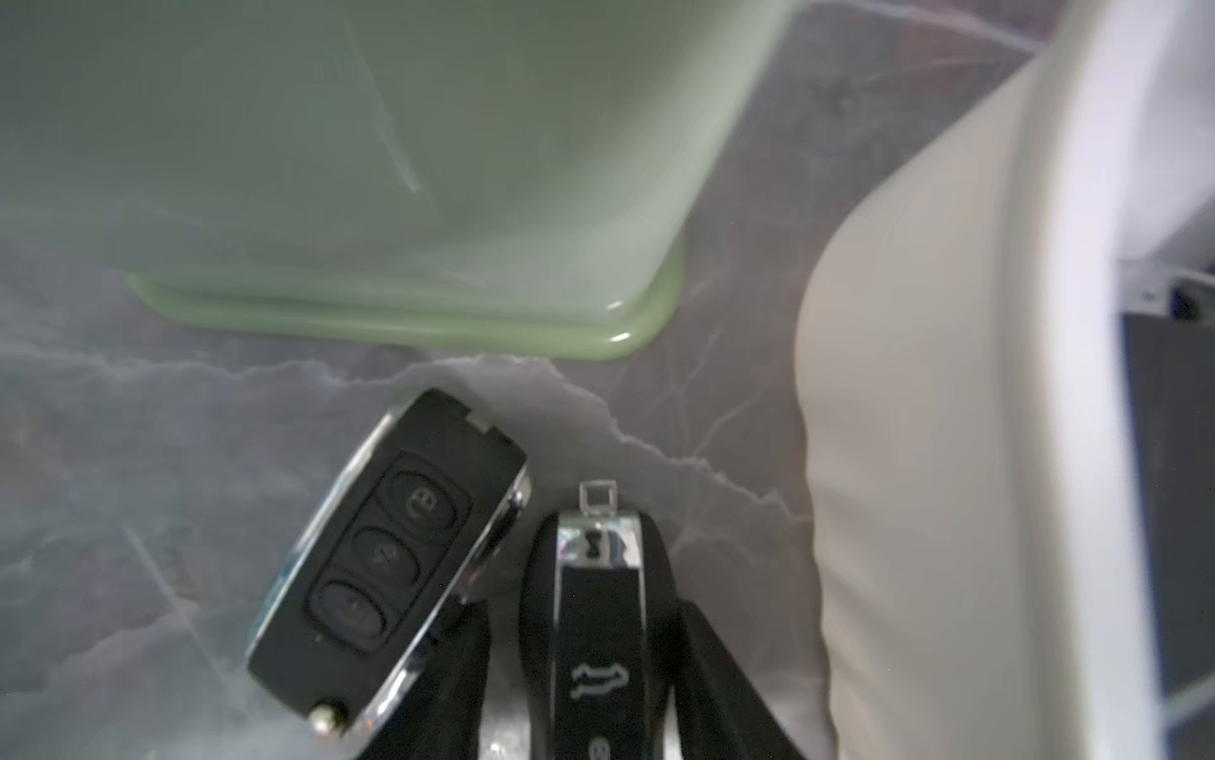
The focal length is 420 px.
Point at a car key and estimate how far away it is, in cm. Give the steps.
Position in the image: (424, 502)
Edge pixels: (296, 712), (480, 414)
Apparent size = √((480 − 296)² + (712 − 414)²) = 350 px
Actual size ≈ 6.2 cm
Distance = focal length × actual size ÷ apparent size = 420 × 6.2 ÷ 350 = 7.4 cm
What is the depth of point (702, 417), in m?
0.10
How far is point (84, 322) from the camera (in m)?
0.09
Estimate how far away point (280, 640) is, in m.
0.08
